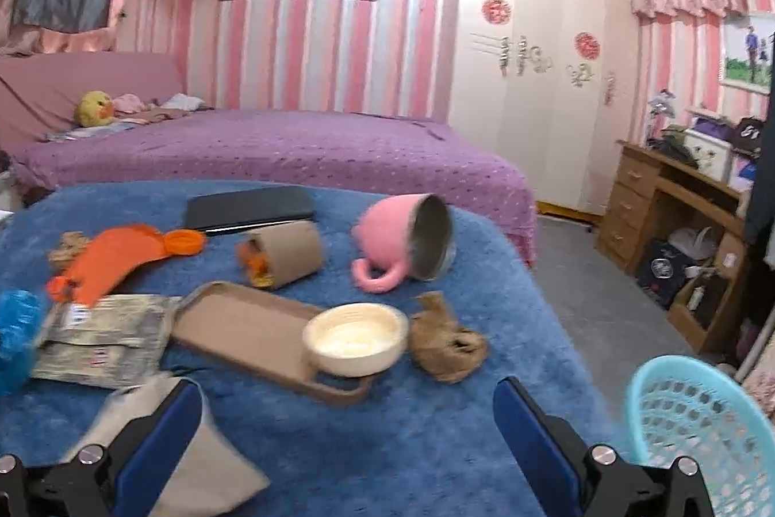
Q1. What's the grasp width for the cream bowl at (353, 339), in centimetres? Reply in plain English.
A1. A grasp on the cream bowl at (353, 339) requires a jaw opening of about 6.2 centimetres.

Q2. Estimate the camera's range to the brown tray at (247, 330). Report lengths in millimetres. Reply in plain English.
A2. The brown tray at (247, 330) has a depth from the camera of 238 millimetres.

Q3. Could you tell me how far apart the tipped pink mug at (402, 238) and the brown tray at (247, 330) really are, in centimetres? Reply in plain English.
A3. Measured in 3D, the distance from the tipped pink mug at (402, 238) to the brown tray at (247, 330) is 13.8 centimetres.

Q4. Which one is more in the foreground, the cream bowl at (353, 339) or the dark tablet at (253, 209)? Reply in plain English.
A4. Between the cream bowl at (353, 339) and the dark tablet at (253, 209), the one closer to the camera is the cream bowl.

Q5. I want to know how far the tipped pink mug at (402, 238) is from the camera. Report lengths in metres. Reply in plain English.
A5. From the viewpoint of this photo, the tipped pink mug at (402, 238) is 0.279 metres away.

